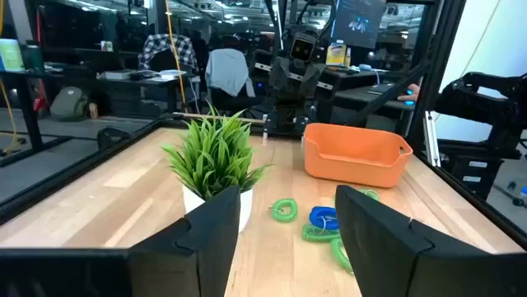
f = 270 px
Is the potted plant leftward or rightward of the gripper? left
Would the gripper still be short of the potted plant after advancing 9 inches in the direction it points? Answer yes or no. no
